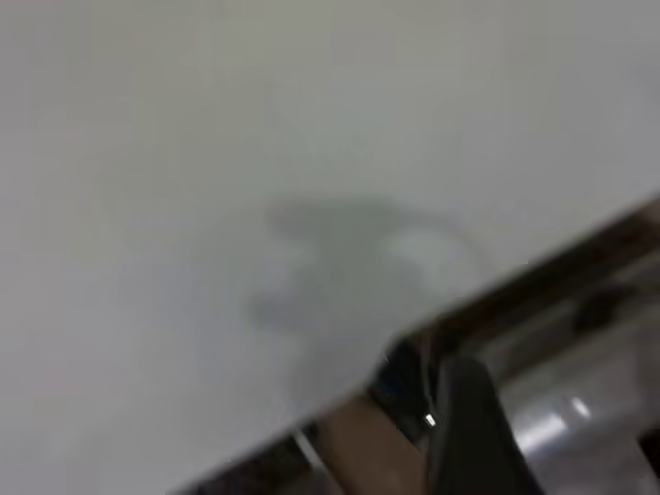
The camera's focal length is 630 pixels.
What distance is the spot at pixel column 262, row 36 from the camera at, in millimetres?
506 millimetres
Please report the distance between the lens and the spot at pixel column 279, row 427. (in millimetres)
529 millimetres
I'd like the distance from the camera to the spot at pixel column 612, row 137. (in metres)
0.502 metres
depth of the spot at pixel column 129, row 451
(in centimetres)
53.3 centimetres
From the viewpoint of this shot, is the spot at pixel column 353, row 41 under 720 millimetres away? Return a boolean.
True
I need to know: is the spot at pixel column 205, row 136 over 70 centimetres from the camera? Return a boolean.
False
